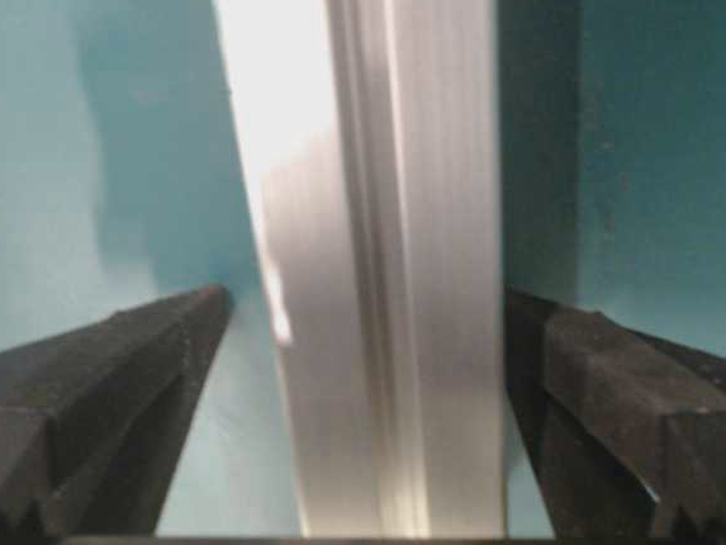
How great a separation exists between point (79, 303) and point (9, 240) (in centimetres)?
1.7

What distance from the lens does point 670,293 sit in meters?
0.157

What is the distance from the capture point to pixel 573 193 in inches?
5.87

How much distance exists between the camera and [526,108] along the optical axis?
142 mm

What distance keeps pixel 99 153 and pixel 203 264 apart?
0.089ft

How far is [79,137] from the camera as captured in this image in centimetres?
14.3

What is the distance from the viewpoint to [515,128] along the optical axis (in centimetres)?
14.3

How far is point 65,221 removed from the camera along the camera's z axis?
150mm

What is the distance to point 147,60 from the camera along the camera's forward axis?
0.453 ft

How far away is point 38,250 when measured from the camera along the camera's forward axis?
15.2cm

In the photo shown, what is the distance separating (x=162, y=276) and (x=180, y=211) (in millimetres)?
14

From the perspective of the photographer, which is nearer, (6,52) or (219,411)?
(6,52)

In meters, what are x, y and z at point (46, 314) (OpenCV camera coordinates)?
(-0.061, 0.008, 0.157)

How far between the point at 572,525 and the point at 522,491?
4.8cm

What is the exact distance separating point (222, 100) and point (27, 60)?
0.109ft

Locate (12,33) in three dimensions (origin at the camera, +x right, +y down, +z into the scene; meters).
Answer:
(-0.058, -0.040, 0.136)

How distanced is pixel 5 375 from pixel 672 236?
11.5 centimetres

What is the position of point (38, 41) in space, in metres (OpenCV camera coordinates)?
(-0.054, -0.038, 0.136)

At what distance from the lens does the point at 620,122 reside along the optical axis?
14.4cm
